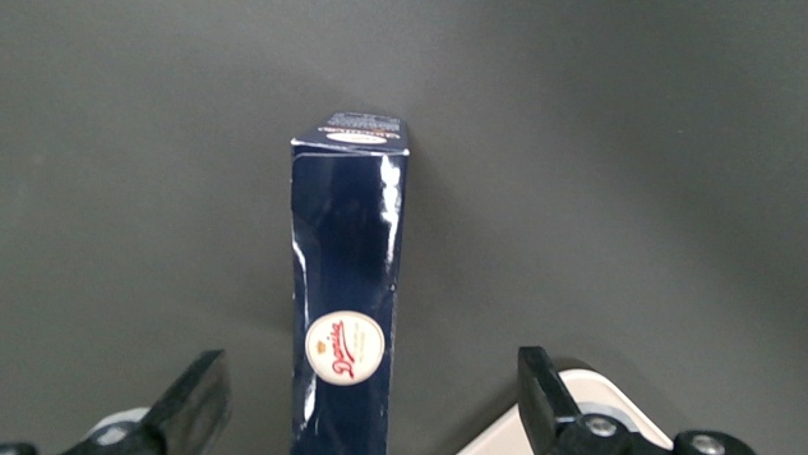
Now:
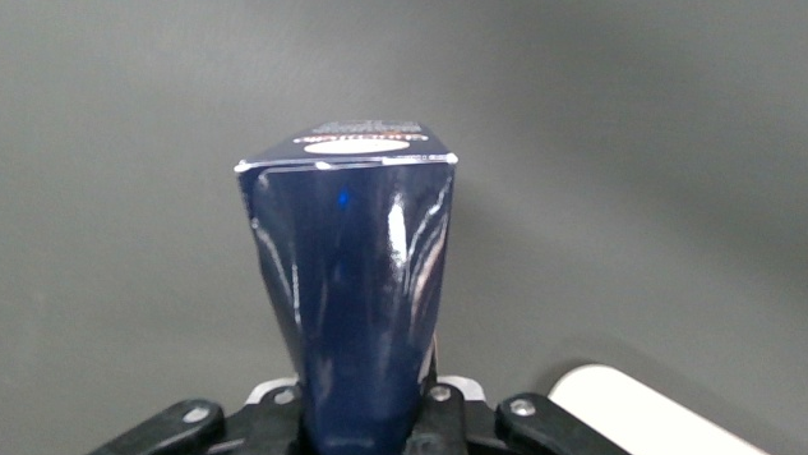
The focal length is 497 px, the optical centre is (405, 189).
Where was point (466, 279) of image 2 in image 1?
[498, 269]
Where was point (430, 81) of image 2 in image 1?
[536, 43]
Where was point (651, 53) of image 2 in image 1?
[782, 90]
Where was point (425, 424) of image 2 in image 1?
on the gripper
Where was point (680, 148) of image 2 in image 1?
[769, 203]
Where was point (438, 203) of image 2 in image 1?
moved
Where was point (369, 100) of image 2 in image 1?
[462, 42]
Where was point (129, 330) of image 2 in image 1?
[117, 214]
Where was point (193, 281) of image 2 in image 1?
[203, 183]
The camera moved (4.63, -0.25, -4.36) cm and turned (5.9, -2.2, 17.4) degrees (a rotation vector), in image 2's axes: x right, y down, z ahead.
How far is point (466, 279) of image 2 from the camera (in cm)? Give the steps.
Match in image 1: (498, 269)
Lens distortion: small
Without the rotation = (498, 269) rotated by (-5.9, 2.2, -17.4) degrees = (548, 287)
Disparity in x = 548 - 466 = 82 px
Pixels from centre = 548 - 405 = 143 px
Depth = (focal length * move right - pixels from centre * move ahead) / disparity = (497 * 4.63 - 143 * (-4.36)) / 82 = (2301.11 - (-623.48)) / 82 = 2924.59 / 82 = 35.7 cm
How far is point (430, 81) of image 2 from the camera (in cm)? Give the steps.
Match in image 1: (536, 43)
Lens distortion: small
Without the rotation = (536, 43) rotated by (-5.9, 2.2, -17.4) degrees = (511, 61)
Disparity in x = 511 - 430 = 81 px
Pixels from centre = 511 - 405 = 106 px
Depth = (focal length * move right - pixels from centre * move ahead) / disparity = (497 * 4.63 - 106 * (-4.36)) / 81 = (2301.11 - (-462.16)) / 81 = 2763.27 / 81 = 34.1 cm
